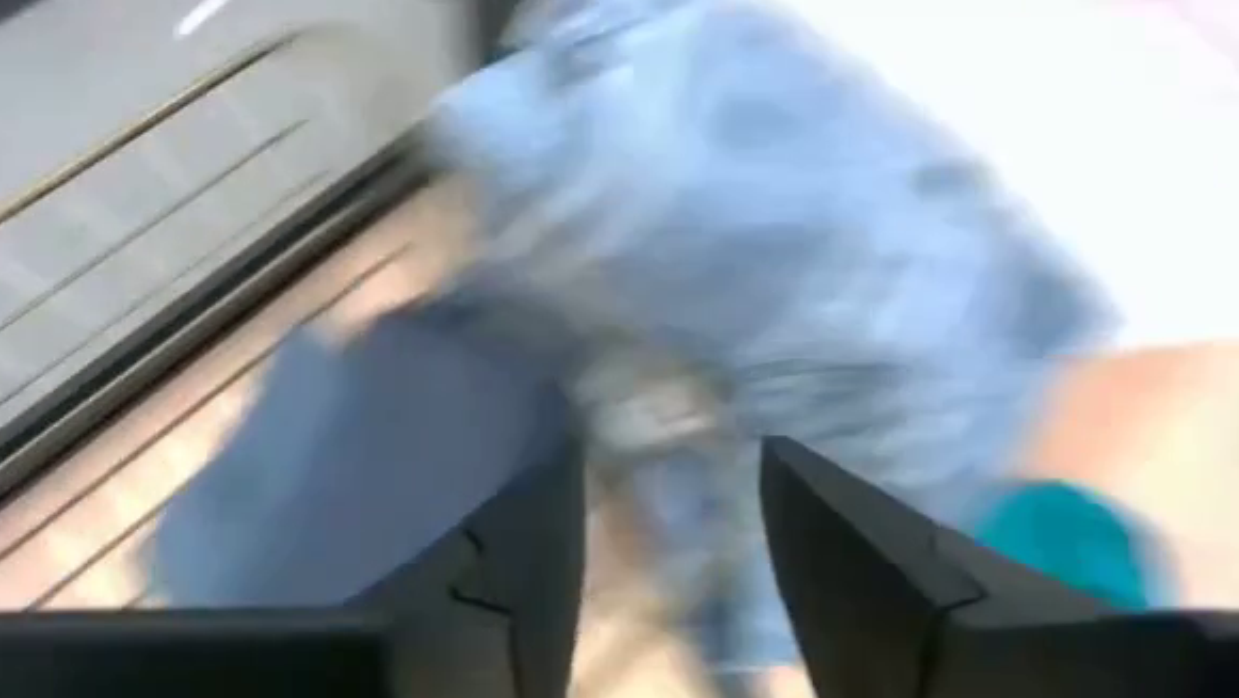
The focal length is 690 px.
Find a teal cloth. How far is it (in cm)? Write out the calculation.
Pixel: (1056, 528)
Endpoints: (1002, 504), (1146, 568)
Size in pixels = √((1146 − 1002)² + (568 − 504)²) = 158 px
Actual size ≈ 7.5 cm
Depth = focal length × actual size ÷ size in pixels = 690 × 7.5 ÷ 158 = 32.8 cm
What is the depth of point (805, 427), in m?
0.303
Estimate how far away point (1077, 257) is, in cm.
28.9
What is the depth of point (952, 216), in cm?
25.0
